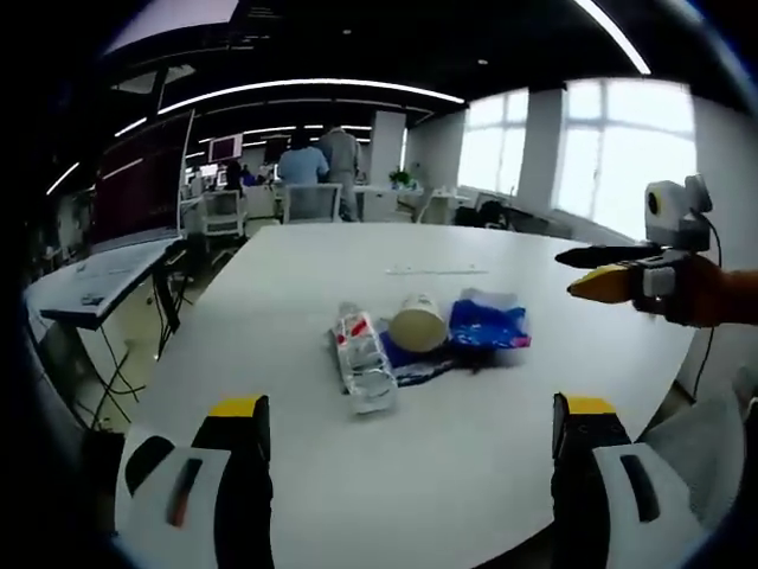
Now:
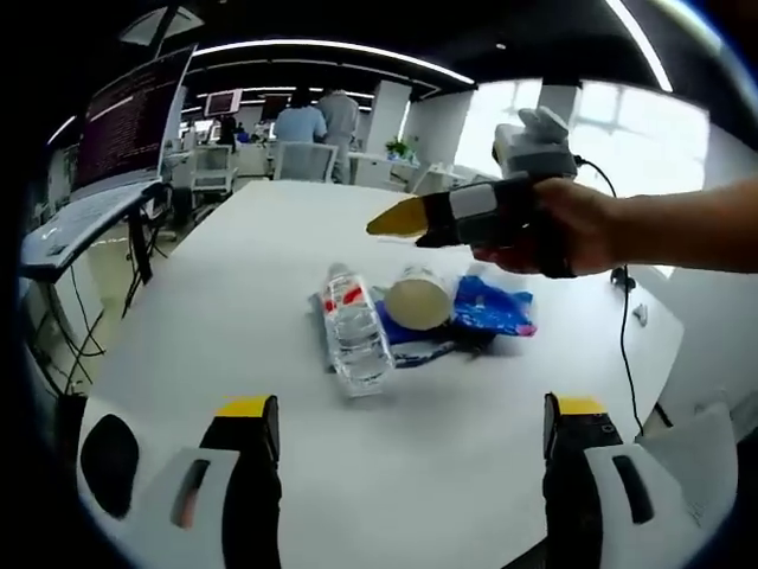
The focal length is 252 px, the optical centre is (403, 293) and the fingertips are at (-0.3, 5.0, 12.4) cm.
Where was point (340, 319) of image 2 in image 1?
[350, 349]
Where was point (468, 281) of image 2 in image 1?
[461, 305]
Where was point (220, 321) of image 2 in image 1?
[248, 357]
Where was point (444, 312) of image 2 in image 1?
[441, 334]
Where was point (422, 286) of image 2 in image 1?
[418, 314]
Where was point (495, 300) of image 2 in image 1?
[490, 318]
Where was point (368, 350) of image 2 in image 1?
[375, 373]
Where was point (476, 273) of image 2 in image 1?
[469, 296]
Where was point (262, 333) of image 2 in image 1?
[285, 365]
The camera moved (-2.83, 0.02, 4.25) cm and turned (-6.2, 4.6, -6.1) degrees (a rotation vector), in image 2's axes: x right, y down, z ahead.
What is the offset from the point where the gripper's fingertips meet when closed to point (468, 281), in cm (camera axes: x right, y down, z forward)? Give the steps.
Same point in image 1: (461, 305)
Lens distortion: small
Without the rotation = (461, 305) rotated by (6.2, -4.6, 6.1) degrees = (440, 283)
Shift in x = 440 − 468 = -28 px
Pixels from centre = 440 − 403 = 37 px
Depth = (focal length × move right − pixels from centre × move ahead) / shift = (252 × (-2.83) − 37 × 4.25) / (-28) = (-713.16 − 157.25) / (-28) = -870.41 / (-28) = 31.1 cm
Right of the camera ≈ 8.2 cm
Down from the camera ≈ -1.5 cm
Offset = (right, down, depth) − fingertips = (8.2, -1.5, 31.1) − (-0.3, 5.0, 12.4) = (8.5, -6.5, 18.7) cm
Would closing now pinch that exact spot? no
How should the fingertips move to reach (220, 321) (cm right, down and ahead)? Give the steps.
Same point in image 1: (248, 357)
Lens distortion: too large to triangulate
Depth ≈ 24.2 cm
Right of the camera ≈ -21.9 cm
Down from the camera ≈ 3.4 cm
Offset = (right, down, depth) − fingertips = (-21.9, 3.4, 24.2) − (-0.3, 5.0, 12.4) = (-21.6, -1.6, 11.8) cm
Would closing now pinch that exact spot? no
